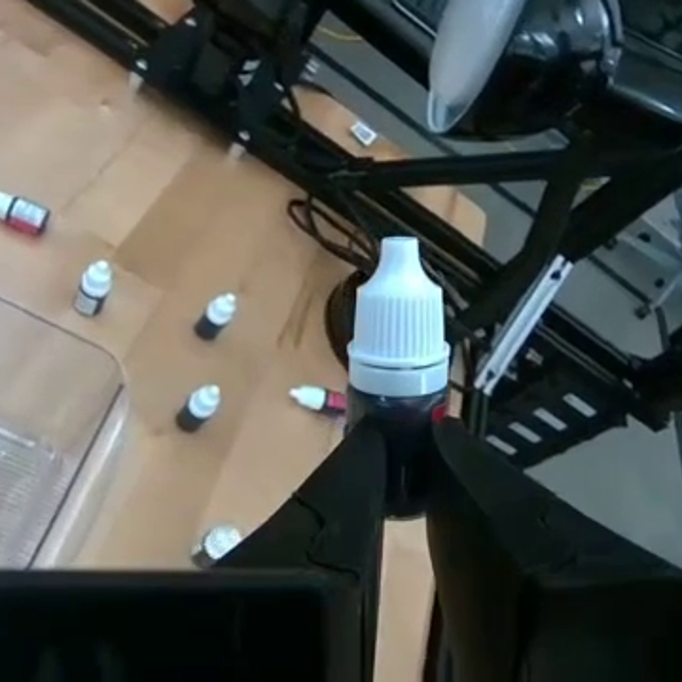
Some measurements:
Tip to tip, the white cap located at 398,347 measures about 2.9 centimetres.
